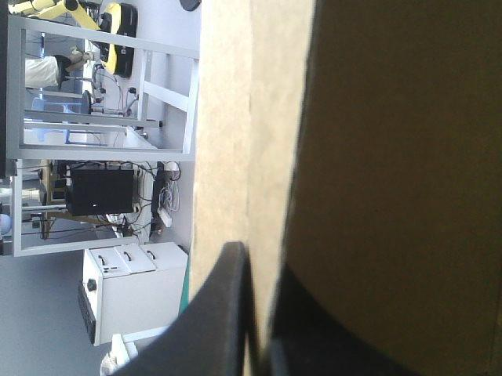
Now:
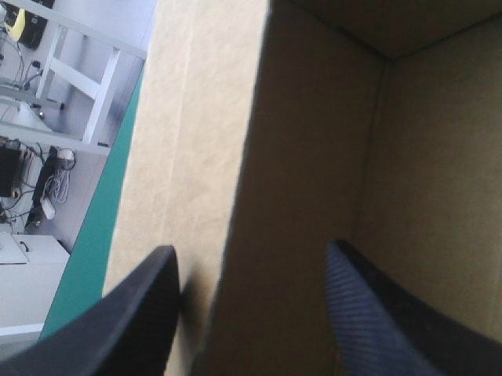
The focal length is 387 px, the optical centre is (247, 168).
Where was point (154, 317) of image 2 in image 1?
on the gripper
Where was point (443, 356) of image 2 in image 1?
on the gripper
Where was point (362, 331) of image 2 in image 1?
on the gripper
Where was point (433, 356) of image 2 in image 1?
on the gripper
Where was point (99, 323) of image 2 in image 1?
on the gripper
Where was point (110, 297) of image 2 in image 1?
on the gripper
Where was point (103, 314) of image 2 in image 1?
on the gripper
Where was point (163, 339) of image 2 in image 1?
on the gripper
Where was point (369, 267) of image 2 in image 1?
on the gripper
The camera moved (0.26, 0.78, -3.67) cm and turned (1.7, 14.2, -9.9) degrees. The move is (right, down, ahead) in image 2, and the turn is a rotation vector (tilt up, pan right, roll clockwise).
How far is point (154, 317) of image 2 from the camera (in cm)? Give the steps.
Match in image 1: it moves with the camera, so can't triangulate
Depth by eye ≈ 9.5 cm
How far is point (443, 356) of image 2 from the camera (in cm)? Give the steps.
Match in image 1: it moves with the camera, so can't triangulate
Depth by eye ≈ 6.2 cm
